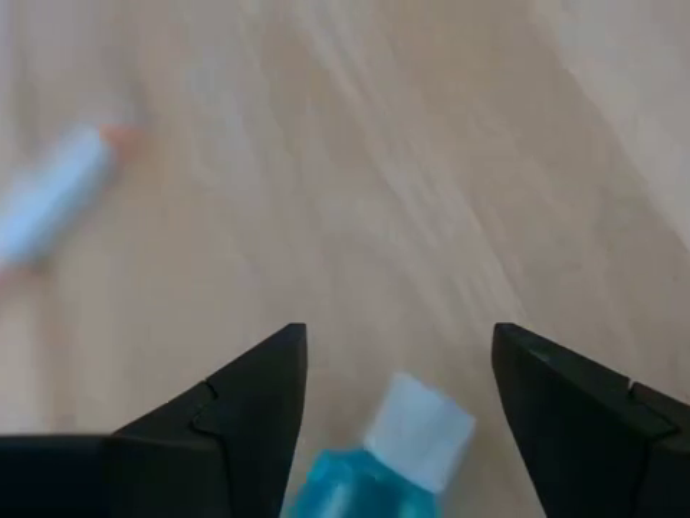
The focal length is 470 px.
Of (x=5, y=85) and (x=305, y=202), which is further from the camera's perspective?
(x=5, y=85)

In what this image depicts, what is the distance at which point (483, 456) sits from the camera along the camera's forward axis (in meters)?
0.120

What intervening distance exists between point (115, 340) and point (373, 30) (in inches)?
5.41

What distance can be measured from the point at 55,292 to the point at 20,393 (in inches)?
1.32

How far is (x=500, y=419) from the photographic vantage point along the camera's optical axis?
0.398 feet

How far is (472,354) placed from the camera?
0.418 ft

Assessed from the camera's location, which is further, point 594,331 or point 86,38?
point 86,38

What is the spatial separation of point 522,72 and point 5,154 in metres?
0.194

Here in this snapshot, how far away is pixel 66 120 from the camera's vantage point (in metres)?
0.181

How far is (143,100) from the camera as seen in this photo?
0.177 metres

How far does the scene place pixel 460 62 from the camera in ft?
0.509

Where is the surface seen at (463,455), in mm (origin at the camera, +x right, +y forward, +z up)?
(31, 121, -52)

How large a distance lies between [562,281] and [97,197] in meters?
0.158

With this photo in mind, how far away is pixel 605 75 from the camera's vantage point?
0.144 metres

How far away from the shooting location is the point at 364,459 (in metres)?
0.122

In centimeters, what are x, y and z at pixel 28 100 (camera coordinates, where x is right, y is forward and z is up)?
(-12.8, 18.8, 6.4)

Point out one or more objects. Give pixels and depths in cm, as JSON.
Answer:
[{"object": "blue white-capped tube", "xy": [387, 453], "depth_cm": 12.3}]

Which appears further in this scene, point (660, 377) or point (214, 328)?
point (214, 328)
